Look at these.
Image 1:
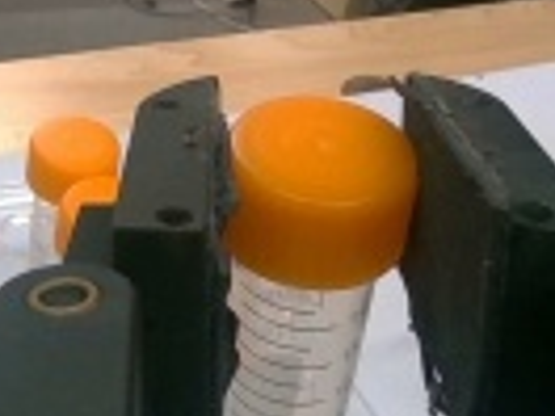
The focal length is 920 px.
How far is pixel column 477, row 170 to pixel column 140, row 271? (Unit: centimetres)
About 3.3 centimeters.
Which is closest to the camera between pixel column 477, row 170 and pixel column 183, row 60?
The nearer one is pixel column 477, row 170.
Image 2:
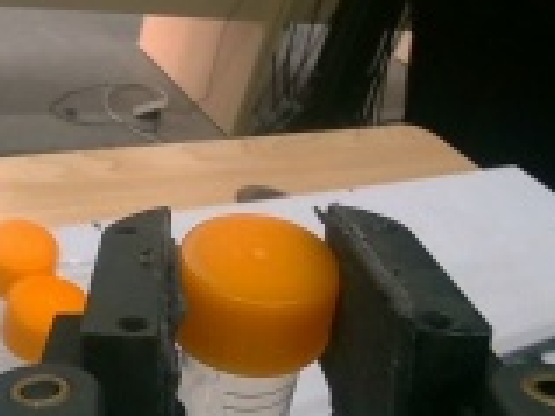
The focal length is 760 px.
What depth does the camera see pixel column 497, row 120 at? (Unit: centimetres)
143.4 centimeters from the camera.
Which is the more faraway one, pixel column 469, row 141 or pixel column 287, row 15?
Looks like pixel column 287, row 15.
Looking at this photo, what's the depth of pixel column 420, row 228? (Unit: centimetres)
Depth: 52.4 centimeters.
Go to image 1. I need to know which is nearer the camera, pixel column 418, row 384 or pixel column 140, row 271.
Pixel column 140, row 271 is closer to the camera.
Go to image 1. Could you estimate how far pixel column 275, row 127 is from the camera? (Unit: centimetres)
It's roughly 10.4 centimeters from the lens.
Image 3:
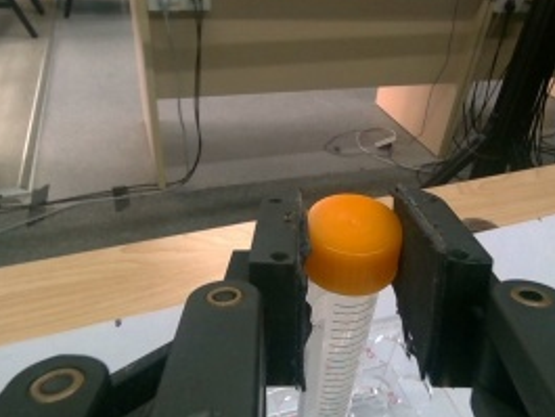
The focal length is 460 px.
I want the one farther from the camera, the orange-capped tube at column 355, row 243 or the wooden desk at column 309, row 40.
The wooden desk lies farther out.
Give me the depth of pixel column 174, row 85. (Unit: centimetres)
141.6 centimeters from the camera.
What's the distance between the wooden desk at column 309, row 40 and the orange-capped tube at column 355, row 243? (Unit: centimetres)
Close to 146.4 centimeters.
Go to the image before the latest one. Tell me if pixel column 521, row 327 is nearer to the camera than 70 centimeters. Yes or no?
yes
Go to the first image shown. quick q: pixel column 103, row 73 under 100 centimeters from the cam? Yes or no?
yes
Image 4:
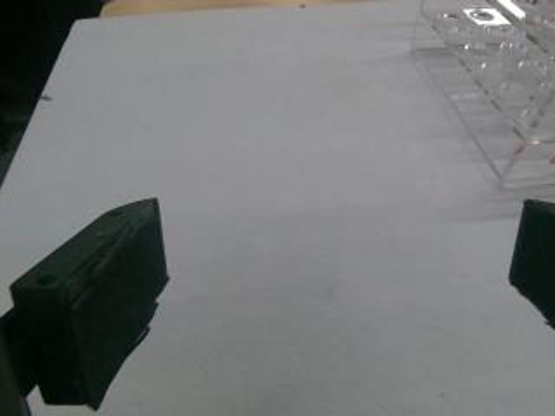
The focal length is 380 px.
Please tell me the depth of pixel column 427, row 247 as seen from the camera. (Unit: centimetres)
It's roughly 17.1 centimeters from the lens.
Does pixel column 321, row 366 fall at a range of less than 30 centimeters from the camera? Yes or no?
yes
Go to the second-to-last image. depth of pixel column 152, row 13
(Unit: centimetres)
128.6 centimeters, roughly.
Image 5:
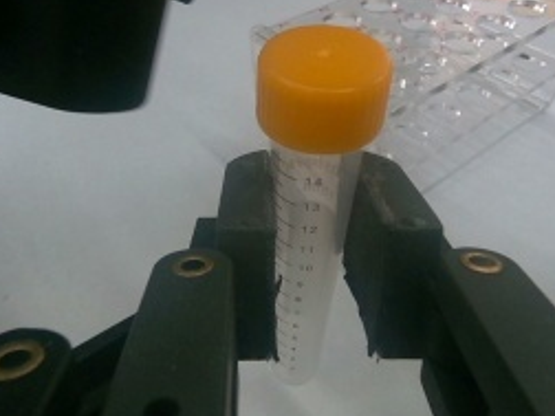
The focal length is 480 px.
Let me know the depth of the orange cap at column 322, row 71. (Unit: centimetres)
I'd say 6.3 centimeters.
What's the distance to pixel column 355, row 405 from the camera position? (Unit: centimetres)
Its depth is about 17.0 centimeters.
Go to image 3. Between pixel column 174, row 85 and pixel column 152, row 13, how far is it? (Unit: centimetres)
21.0 centimeters
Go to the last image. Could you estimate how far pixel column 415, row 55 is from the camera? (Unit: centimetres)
Around 19.5 centimeters.
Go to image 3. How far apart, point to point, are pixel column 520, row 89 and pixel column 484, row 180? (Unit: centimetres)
Best guess: 99.6 centimeters.
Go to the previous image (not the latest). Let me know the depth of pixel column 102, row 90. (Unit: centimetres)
The depth is 26.0 centimeters.
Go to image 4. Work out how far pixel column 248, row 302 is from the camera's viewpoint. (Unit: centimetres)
Somewhere near 15.5 centimeters.
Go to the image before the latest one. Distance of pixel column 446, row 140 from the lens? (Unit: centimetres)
Somewhere near 22.0 centimeters.
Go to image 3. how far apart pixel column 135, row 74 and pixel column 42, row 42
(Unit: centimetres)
roughly 76.1 centimeters
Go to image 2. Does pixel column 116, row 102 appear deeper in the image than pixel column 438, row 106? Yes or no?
yes
